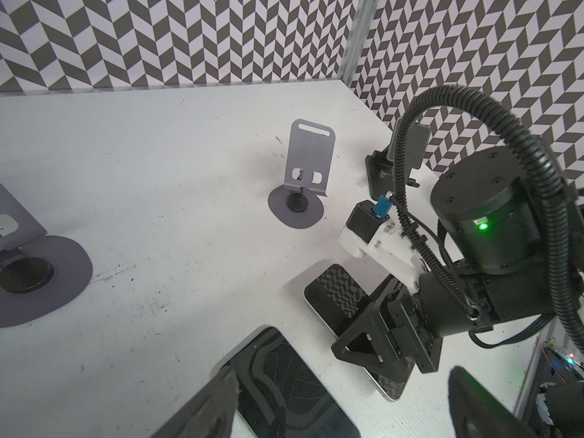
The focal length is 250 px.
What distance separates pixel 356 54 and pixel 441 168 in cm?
37.6

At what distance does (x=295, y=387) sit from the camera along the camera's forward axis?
9.48 inches

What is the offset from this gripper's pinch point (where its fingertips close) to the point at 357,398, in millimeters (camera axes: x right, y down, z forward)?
(54, 127, 160)

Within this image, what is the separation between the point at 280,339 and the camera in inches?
10.42

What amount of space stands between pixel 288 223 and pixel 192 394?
0.712 feet

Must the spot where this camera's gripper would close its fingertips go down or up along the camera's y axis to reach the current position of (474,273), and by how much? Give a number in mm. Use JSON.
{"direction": "up", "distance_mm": 21}

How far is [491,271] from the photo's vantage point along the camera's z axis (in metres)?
0.141

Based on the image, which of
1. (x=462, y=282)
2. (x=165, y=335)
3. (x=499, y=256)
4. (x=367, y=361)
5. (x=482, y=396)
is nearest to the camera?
(x=482, y=396)

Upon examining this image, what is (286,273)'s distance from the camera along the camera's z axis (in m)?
0.323

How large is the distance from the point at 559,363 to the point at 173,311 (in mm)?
554

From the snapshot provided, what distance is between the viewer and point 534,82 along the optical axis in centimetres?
40.3

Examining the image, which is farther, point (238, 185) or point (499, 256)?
point (238, 185)

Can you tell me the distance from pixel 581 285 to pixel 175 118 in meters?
0.525

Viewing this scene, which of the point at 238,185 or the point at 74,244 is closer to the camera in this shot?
the point at 74,244

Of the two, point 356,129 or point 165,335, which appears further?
point 356,129

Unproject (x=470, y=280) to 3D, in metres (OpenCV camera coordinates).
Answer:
(0.135, 0.043, 0.162)

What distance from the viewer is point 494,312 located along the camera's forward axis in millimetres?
154

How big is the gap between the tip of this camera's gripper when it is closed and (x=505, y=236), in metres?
0.124

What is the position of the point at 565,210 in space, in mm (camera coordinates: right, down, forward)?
(132, -5, 97)

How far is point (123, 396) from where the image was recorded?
0.755 ft

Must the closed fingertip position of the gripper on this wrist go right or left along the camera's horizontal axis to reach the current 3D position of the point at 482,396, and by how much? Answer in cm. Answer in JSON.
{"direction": "right", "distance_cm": 3.5}

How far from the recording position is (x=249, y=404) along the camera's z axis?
0.750 feet

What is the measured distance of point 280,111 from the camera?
541 mm

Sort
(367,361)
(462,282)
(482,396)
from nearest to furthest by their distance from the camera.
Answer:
(482,396) < (462,282) < (367,361)

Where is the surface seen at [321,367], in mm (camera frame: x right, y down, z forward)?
(33, 156, 262)

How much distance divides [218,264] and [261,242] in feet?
0.196

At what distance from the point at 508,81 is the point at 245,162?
1.730 feet
